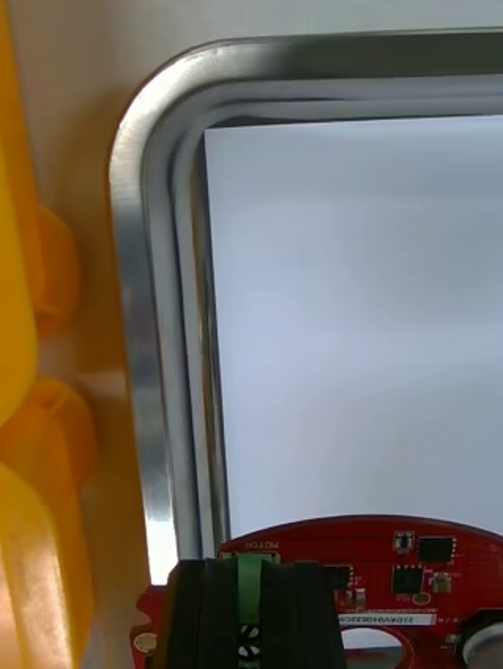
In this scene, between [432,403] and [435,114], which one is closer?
[435,114]

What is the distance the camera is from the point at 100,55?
0.616 ft

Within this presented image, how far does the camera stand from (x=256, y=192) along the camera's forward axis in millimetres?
200

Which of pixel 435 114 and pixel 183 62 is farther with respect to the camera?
pixel 435 114

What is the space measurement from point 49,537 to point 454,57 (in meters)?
0.17

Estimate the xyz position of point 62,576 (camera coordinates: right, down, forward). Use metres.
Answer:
(-0.051, 0.066, 0.173)

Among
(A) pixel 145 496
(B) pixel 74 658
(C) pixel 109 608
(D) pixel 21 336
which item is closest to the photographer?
(D) pixel 21 336

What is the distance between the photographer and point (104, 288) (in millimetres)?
213

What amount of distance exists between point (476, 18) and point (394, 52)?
0.153 feet

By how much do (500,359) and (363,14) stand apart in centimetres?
12.5

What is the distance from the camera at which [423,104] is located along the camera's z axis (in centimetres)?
18.4

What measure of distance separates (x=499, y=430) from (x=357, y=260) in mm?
84

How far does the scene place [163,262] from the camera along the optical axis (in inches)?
7.37

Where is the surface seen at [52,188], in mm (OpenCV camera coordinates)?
(-66, -49, 202)

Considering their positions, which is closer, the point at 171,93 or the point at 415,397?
the point at 171,93

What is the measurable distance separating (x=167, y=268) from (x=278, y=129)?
56mm

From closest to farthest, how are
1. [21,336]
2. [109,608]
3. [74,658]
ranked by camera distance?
[21,336] → [74,658] → [109,608]

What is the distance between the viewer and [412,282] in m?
0.21

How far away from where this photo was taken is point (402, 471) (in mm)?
234

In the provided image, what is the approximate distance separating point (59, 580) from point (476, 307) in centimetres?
15.6

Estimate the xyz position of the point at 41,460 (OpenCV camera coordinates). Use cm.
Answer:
(-5.8, 3.5, 17.5)

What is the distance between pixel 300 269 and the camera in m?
0.21

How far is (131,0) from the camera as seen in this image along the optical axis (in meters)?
0.18
